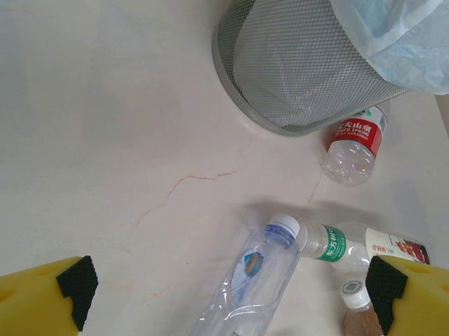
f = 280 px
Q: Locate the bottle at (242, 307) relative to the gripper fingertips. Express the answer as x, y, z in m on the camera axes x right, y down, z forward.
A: 0.016, 0.108, 0.186
